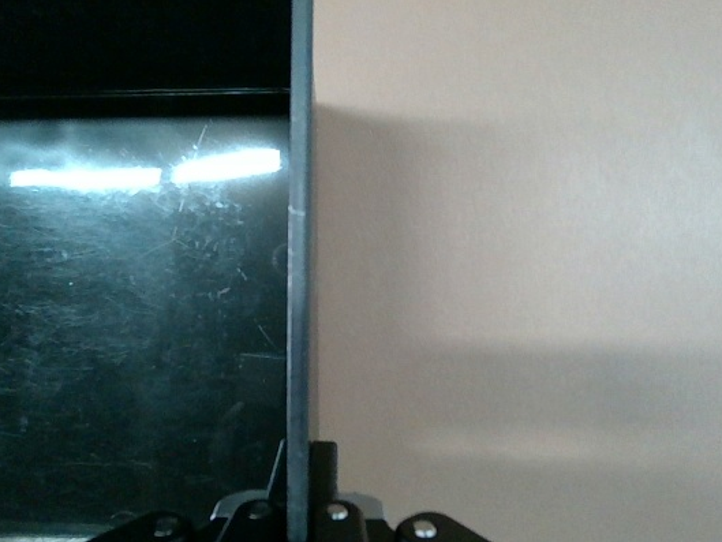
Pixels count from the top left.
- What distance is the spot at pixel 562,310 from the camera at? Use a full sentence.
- The spot at pixel 562,310 is at a depth of 0.206 metres.
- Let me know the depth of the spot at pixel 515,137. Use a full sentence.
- The photo places the spot at pixel 515,137 at a depth of 0.205 metres.
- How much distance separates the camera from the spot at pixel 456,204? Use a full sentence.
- The spot at pixel 456,204 has a depth from the camera of 0.205 metres.
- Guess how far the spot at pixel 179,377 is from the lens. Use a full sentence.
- The depth of the spot at pixel 179,377 is 0.202 metres.
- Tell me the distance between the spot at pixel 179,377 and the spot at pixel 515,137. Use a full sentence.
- The distance from the spot at pixel 179,377 to the spot at pixel 515,137 is 0.159 metres.
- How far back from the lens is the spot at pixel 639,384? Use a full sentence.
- The distance from the camera to the spot at pixel 639,384 comes out to 0.206 metres.
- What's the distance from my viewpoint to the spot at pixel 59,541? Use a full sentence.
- The spot at pixel 59,541 is at a depth of 0.201 metres.
